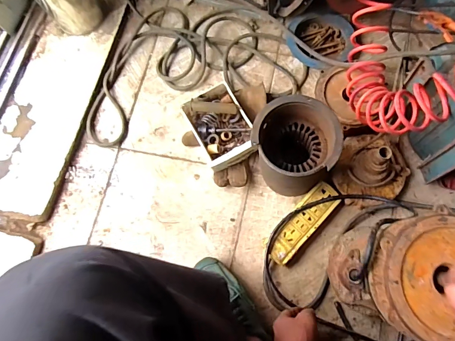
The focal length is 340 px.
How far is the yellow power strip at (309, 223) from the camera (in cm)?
71.2
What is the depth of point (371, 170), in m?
0.62
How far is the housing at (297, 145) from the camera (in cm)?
66.1
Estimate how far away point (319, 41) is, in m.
0.80
